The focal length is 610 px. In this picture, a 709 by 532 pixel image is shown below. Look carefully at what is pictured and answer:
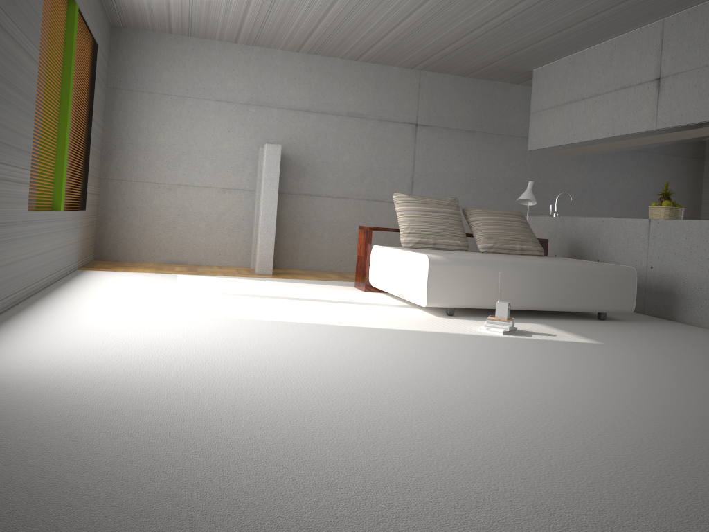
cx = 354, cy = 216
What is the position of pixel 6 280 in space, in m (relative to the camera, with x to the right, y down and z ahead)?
(-2.28, 0.41, 4.02)

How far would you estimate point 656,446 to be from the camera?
231cm

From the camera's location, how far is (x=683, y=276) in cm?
601

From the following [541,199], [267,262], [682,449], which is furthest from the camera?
[541,199]

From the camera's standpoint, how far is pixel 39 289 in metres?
5.00

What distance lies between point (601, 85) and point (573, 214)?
3225 millimetres

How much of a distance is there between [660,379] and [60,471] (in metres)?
3.09

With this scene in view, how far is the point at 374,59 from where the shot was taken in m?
8.98

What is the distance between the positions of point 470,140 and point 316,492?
27.5ft

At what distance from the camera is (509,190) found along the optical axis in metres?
9.83

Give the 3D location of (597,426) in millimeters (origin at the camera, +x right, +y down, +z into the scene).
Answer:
(994, 854, 2499)

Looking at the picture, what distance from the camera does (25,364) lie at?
2818mm

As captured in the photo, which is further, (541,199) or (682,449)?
(541,199)

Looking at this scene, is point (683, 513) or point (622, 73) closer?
point (683, 513)

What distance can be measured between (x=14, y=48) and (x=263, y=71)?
5091 mm

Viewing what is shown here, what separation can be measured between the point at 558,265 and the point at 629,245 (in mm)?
1705

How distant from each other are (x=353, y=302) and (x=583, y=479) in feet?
12.8

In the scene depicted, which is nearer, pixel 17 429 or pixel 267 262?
pixel 17 429

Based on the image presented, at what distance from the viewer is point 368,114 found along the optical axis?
9175mm

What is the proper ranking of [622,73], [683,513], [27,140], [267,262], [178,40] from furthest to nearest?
[178,40] → [267,262] → [622,73] → [27,140] → [683,513]

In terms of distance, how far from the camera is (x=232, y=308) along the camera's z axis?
4.88 metres

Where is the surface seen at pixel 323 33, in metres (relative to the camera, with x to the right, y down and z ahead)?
(-0.40, -2.36, 7.88)

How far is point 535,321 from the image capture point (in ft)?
17.7
